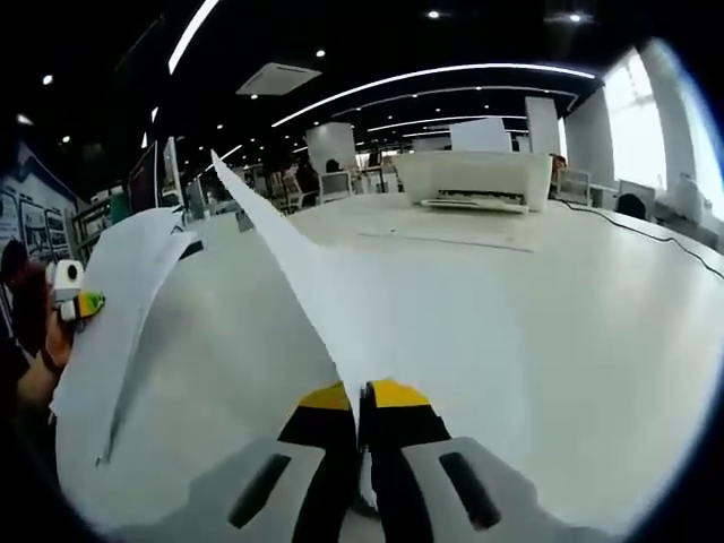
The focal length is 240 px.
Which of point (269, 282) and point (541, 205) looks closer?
point (269, 282)

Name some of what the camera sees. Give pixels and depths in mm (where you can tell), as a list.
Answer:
- white printer [473,179]: 540 mm
- white table [566,328]

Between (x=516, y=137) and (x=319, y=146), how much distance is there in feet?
15.76

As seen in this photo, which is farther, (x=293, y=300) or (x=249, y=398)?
(x=293, y=300)

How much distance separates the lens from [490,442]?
0.260ft

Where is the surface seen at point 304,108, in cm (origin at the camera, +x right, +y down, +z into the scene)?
(-117.4, -339.3, 388.8)

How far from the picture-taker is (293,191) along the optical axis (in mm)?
3553

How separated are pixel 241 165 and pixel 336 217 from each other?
5.29m

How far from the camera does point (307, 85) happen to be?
122.94 inches

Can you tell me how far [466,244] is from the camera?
0.31 m

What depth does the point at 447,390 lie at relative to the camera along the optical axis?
0.12 meters

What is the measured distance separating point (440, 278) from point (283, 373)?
0.17m

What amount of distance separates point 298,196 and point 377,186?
1238 mm

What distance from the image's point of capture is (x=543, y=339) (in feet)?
0.42

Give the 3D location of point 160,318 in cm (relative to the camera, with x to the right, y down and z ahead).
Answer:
(-27.5, 6.0, 23.3)

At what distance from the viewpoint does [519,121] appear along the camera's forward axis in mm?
3953

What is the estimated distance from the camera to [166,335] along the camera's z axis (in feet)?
0.64

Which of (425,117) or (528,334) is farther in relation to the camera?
(425,117)
